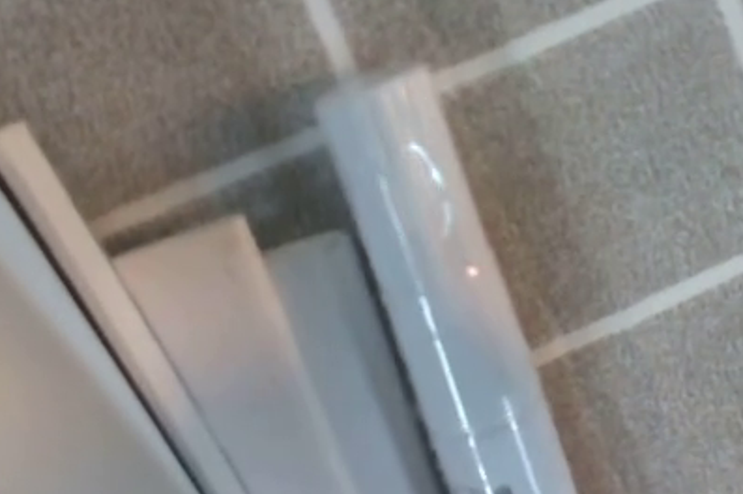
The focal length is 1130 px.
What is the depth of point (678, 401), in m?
0.153
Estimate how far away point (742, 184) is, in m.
0.149
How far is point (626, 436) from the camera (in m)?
0.153
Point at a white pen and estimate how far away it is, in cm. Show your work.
Location: (455, 350)
Endpoints: (410, 372), (521, 332)
Span in pixels = √((521 - 410)² + (372 - 332)²) = 118 px
Physical span ≈ 1.5 cm
Distance from the camera = focal length × physical span / span in pixels = 1130 × 1.5 / 118 = 14.4 cm
